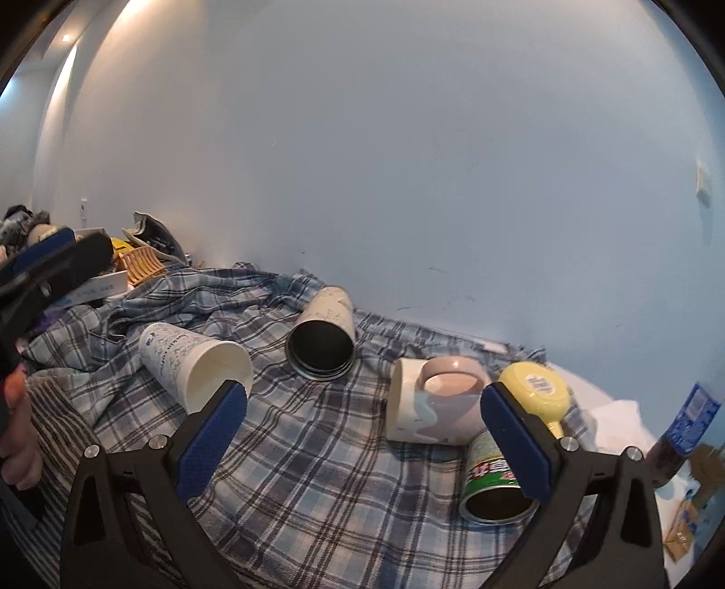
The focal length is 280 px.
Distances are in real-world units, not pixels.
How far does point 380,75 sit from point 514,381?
506 millimetres

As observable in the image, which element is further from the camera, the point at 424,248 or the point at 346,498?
the point at 424,248

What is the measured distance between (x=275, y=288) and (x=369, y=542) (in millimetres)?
449

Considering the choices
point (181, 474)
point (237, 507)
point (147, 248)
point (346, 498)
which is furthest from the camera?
point (147, 248)

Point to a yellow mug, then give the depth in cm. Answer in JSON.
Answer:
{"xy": [539, 392], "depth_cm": 20.5}

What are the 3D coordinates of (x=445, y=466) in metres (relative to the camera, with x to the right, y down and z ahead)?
(0.079, 0.155, 0.223)

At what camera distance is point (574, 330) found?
0.436m

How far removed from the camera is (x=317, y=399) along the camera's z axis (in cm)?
29.0

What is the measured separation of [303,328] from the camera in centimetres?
31.6

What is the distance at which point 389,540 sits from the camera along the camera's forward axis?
0.489ft

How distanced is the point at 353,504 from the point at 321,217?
1.474 feet

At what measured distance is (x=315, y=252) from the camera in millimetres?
518

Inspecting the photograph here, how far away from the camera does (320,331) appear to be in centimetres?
34.3

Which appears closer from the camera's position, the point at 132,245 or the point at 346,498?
the point at 346,498

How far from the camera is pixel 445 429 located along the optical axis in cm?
21.6

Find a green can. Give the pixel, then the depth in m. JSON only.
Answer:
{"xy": [491, 485], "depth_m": 0.149}

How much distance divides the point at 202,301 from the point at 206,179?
12.43 inches

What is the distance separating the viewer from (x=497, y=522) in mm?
157

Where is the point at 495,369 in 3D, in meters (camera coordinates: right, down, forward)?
(0.186, 0.093, 0.349)
